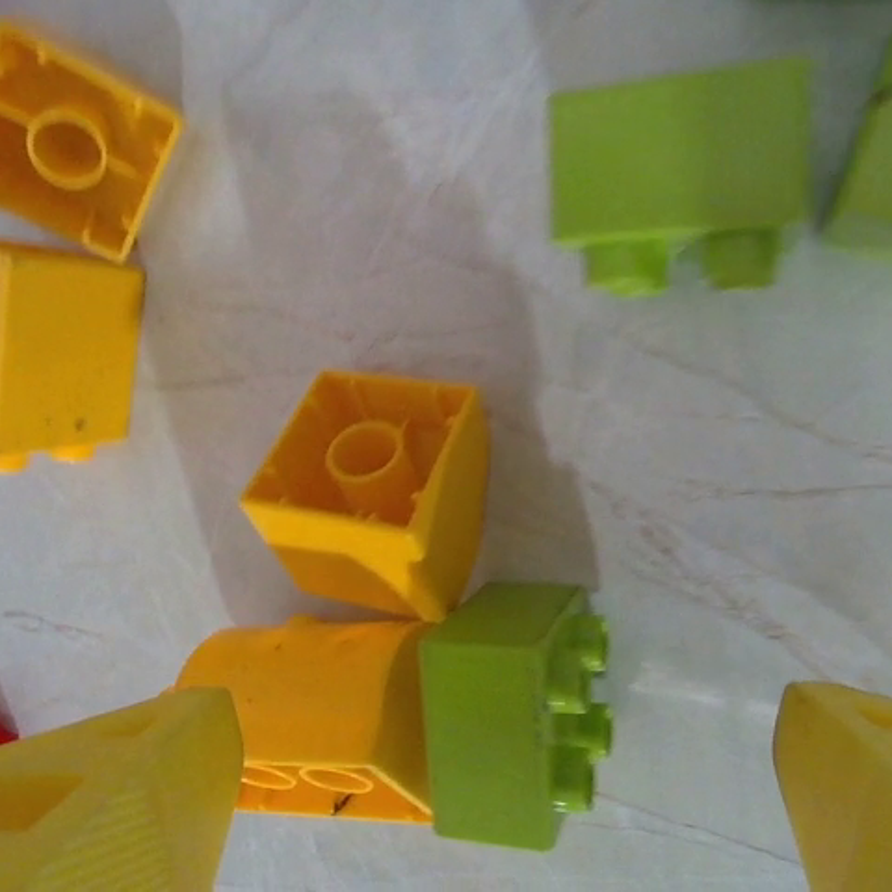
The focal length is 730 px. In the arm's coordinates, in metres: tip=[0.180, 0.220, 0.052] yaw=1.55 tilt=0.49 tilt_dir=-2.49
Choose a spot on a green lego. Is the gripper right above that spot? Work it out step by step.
Green lego: at (502, 716)
Spot straight below the gripper: (531, 686)
Gap right in the picture ≈ -0.005 m
Gap up in the picture ≈ -0.005 m
Picture right, in the arm's axes = (cos(yaw), sin(yaw)) = (cos(1.55), sin(1.55)) = (0.021, 1.000)
Picture up, in the arm's axes = (-sin(yaw), cos(yaw)) = (-1.000, 0.021)
Move = gap right × picture right + gap up × picture up = -0.005 × (0.021, 1.000) + (-0.005) × (-1.000, 0.021) = (0.005, -0.005) m
Target = tip + move = (0.180, 0.220) + (0.005, -0.005) = (0.185, 0.215) m
Distance to move = √(0.005² + (-0.005)²) = 0.007 m
Lined up (within 0.02 m)? 0.007 < 0.02, so yes
